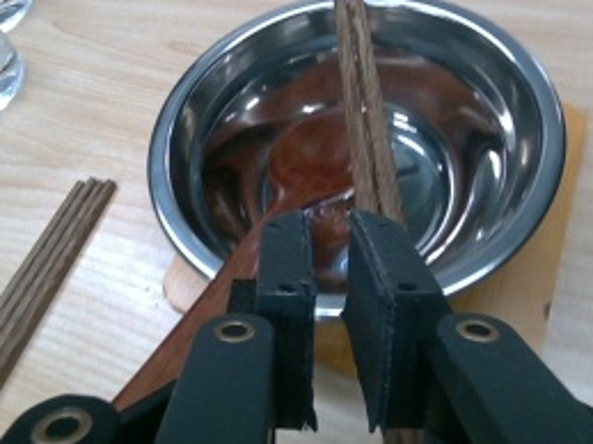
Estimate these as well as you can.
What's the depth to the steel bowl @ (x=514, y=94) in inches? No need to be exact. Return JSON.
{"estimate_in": 7}

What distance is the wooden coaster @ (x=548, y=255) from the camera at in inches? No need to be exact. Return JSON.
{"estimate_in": 7}

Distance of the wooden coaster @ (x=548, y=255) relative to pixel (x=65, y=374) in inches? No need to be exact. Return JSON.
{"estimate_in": 7}

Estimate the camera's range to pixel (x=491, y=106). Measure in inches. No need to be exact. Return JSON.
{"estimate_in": 7}

